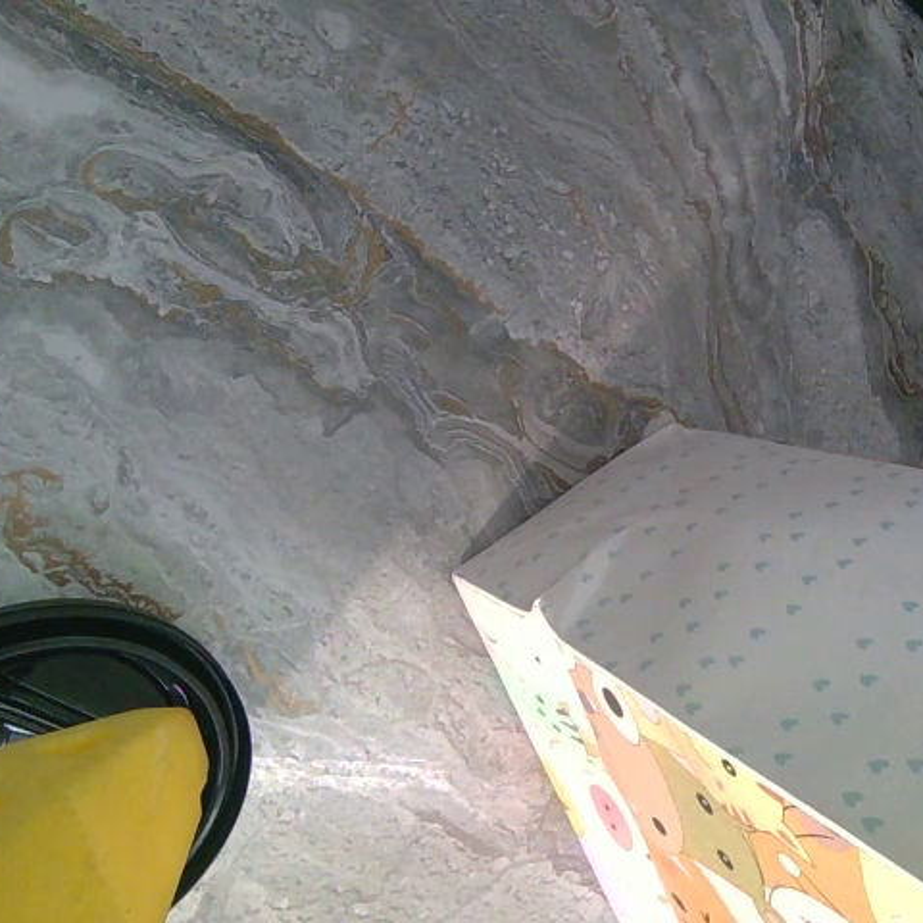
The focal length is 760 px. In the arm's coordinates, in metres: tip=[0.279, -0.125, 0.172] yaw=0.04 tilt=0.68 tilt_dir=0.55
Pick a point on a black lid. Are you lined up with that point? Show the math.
Black lid: pixel (37, 668)
Where the gripper would land if lowered vertically: (265, 522)
Offset right in the picture ≈ -0.059 m
Offset up in the picture ≈ -0.028 m
Picture right, in the arm's axes = (cos(yaw), sin(yaw)) = (cos(0.04), sin(0.04)) = (0.999, 0.040)
Picture up, in the arm's axes = (-sin(yaw), cos(yaw)) = (-0.040, 0.999)
Move = offset right * picture right + offset up * picture up = -0.059 * (0.999, 0.040) + (-0.028) * (-0.040, 0.999) = (-0.058, -0.030) m
Target = tip + move = (0.279, -0.125) + (-0.058, -0.030) = (0.221, -0.155) m
Length of the move = sqrt((-0.058)^2 + (-0.030)^2) = 0.065 m
Lined up (within 0.02 m)? 0.065 >= 0.02, so no
